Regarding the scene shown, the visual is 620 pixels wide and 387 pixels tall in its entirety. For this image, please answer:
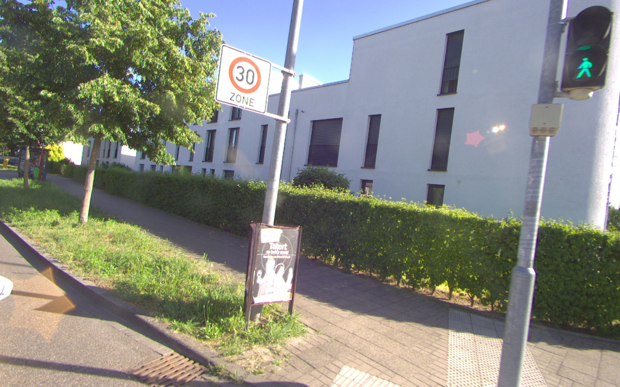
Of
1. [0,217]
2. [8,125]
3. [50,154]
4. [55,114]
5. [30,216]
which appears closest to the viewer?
[30,216]

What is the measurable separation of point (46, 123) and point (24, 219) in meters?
10.2

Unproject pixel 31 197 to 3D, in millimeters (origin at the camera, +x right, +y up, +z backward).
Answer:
(-10313, 174, -11724)

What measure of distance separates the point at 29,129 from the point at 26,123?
1.17ft

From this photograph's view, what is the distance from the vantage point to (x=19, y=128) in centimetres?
1384

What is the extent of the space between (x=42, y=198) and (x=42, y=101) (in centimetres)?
441

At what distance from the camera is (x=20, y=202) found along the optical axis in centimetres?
1032

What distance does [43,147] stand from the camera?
22.3m

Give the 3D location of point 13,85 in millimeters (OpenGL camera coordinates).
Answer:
(-12857, 4822, -13738)

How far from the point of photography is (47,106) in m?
13.6

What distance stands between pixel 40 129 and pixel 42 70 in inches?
372

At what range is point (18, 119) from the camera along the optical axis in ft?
43.0

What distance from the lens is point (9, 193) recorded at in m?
13.1

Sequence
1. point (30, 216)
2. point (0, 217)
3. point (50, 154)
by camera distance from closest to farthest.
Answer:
point (30, 216) < point (0, 217) < point (50, 154)

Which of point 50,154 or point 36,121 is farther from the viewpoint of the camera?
point 50,154

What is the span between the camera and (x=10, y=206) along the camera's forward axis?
983cm

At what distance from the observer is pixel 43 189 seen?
51.0 feet

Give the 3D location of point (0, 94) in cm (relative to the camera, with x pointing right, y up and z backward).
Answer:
(-1316, 438, -1349)

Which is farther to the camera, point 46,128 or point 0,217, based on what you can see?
point 46,128

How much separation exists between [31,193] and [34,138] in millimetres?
2423

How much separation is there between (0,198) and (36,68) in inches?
230

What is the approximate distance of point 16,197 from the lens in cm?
1168
